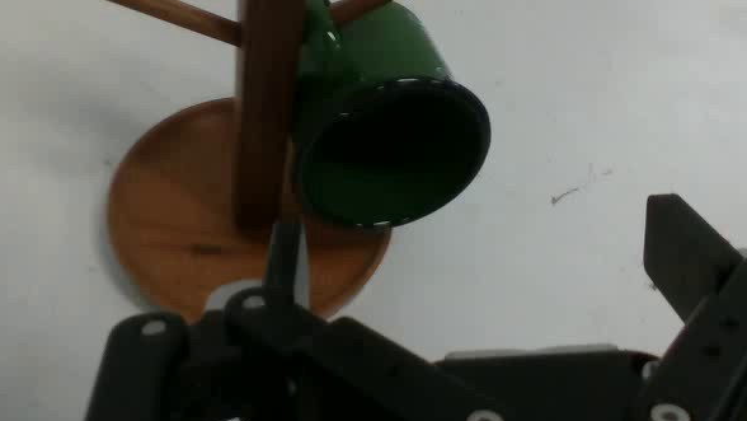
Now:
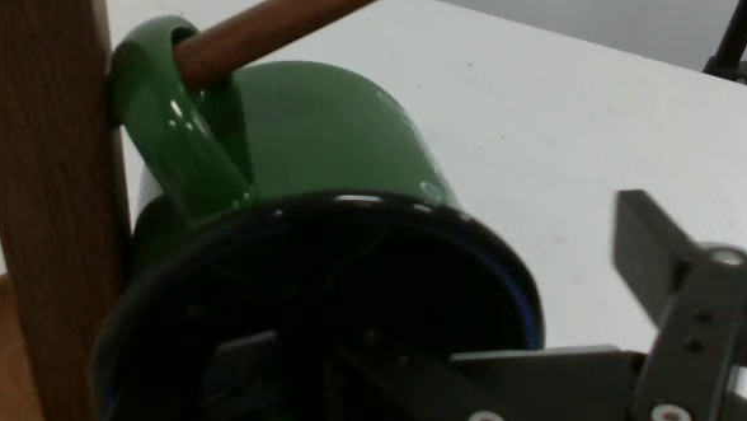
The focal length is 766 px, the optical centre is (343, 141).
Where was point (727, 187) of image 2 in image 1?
[608, 42]
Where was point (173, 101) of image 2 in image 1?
[333, 38]
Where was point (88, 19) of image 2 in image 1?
[303, 7]
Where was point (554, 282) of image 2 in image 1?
[493, 110]
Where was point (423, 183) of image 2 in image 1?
[438, 68]
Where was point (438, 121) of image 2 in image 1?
[416, 0]
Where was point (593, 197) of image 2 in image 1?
[520, 53]
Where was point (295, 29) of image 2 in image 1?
[384, 2]
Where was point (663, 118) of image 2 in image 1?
out of view
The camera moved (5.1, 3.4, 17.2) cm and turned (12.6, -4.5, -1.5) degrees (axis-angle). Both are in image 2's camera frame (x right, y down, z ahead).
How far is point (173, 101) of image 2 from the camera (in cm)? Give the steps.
Match in image 1: (333, 38)
Lens distortion: small
Corrected for the turn = (333, 38) rotated by (-12.6, 4.5, 1.5) degrees = (394, 208)
Parallax in x = 394 - 173 = 221 px
Pixels from centre = 394 - 343 = 51 px
Depth = (focal length * move right - pixels from centre * move ahead) / parallax = (766 * 5.1 - 51 * 17.2) / 221 = (3906.6 - 877.2) / 221 = 3029.4 / 221 = 13.7 cm
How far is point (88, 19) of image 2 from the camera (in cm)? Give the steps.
Match in image 1: (303, 7)
Lens distortion: small
Corrected for the turn = (303, 7) rotated by (-12.6, 4.5, 1.5) degrees = (365, 177)
Parallax in x = 365 - 88 = 277 px
Pixels from centre = 365 - 343 = 22 px
Depth = (focal length * move right - pixels from centre * move ahead) / parallax = (766 * 5.1 - 22 * 17.2) / 277 = (3906.6 - 378.4) / 277 = 3528.2 / 277 = 12.7 cm
